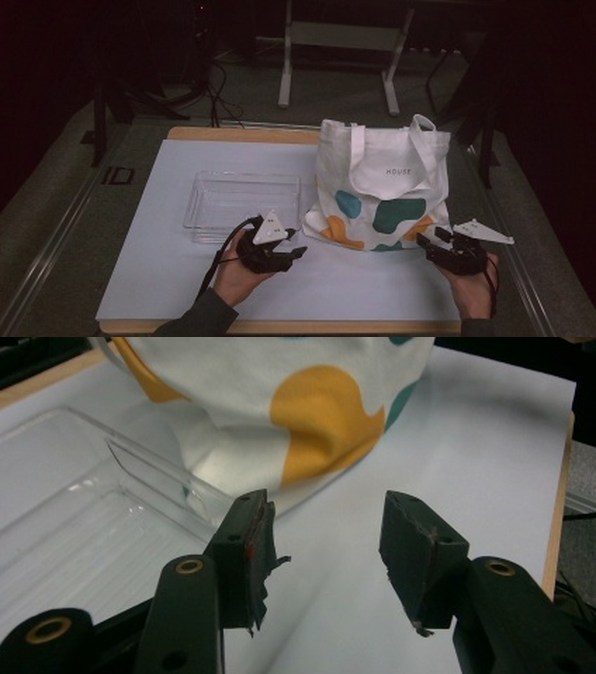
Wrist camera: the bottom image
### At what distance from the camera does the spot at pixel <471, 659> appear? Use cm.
6.8 centimeters

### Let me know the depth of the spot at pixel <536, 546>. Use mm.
226 millimeters

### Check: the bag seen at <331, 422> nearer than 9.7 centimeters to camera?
No

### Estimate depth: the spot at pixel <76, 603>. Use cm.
19.5 centimeters

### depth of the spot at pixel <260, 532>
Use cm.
8.9 centimeters

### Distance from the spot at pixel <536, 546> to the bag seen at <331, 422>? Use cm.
18.1 centimeters

